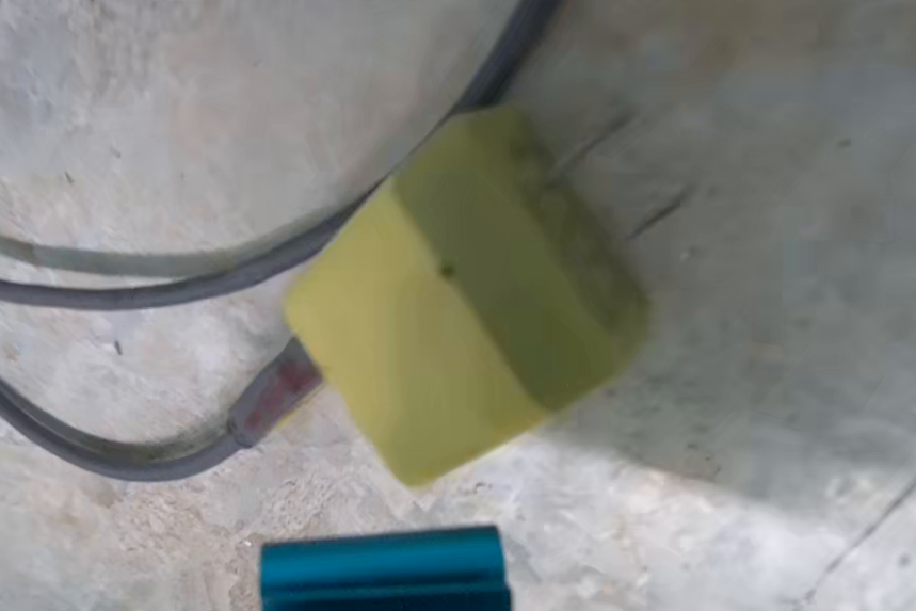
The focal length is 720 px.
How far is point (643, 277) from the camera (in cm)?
11.6
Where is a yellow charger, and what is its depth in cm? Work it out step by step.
Position in the image: (471, 291)
Opposite edges: (382, 186), (547, 417)
Size in the image = sqrt((547 - 382)**2 + (417 - 186)**2) = 284 px
Real size ~ 3.9 cm
Depth = focal length * real size / size in the image = 720 * 3.9 / 284 = 9.9 cm
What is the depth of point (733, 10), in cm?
10.0
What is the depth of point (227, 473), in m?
0.180
